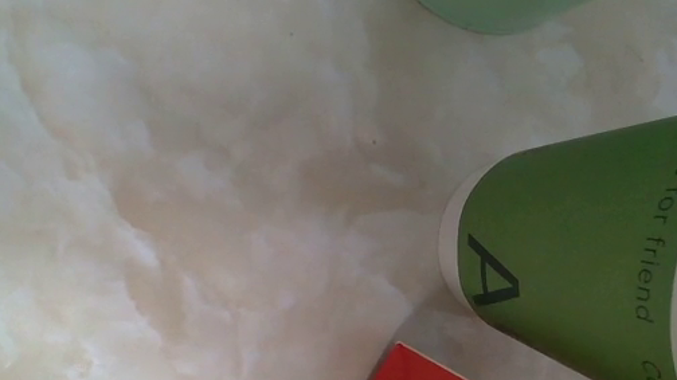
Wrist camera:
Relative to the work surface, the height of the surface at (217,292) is 0.0 centimetres.
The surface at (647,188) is 8.2 centimetres above the work surface.
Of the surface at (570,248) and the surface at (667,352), the surface at (667,352) is higher.
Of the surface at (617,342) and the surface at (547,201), the surface at (547,201) is lower.
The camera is 16.6 centimetres above the work surface.
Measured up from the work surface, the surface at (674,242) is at 9.2 centimetres.
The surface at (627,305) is 8.3 centimetres above the work surface.
